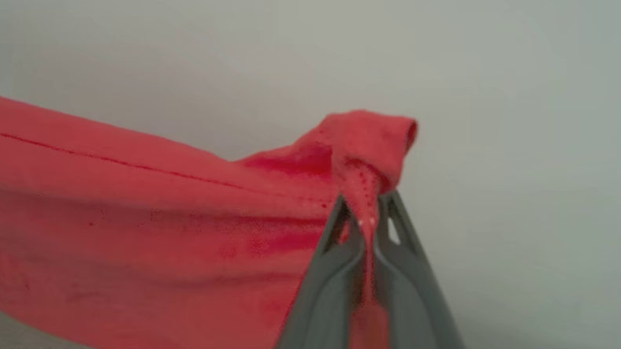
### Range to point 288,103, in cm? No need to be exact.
29

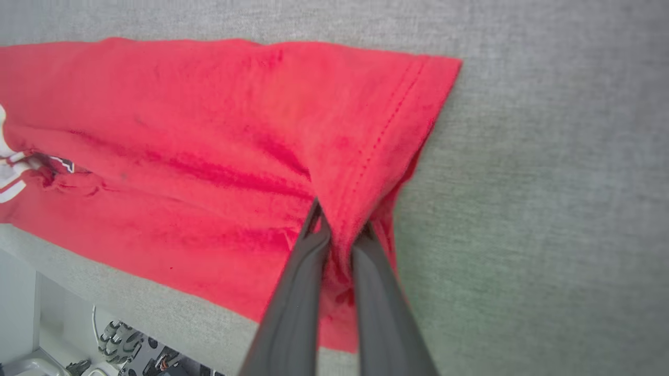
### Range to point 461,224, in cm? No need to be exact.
11

